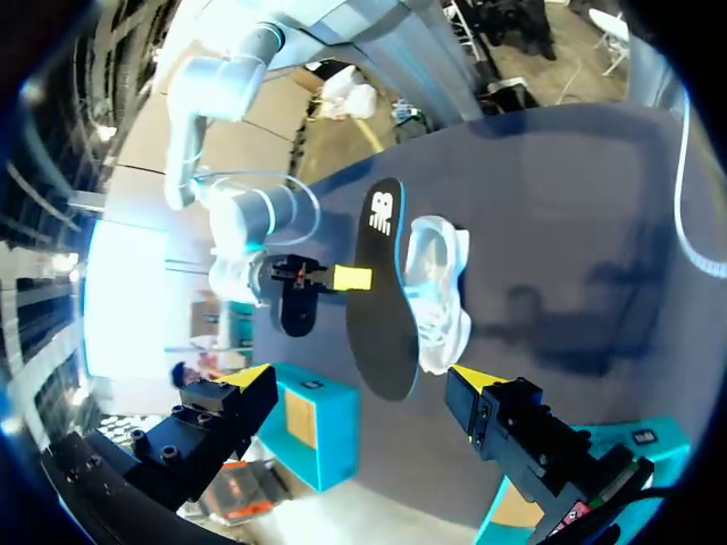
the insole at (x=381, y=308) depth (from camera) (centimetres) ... 25.3
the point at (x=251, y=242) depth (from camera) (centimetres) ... 40.8
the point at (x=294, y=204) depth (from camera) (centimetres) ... 47.3
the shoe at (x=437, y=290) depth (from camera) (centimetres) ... 34.6
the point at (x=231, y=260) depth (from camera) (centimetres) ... 39.2
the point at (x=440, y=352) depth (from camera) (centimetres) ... 38.1
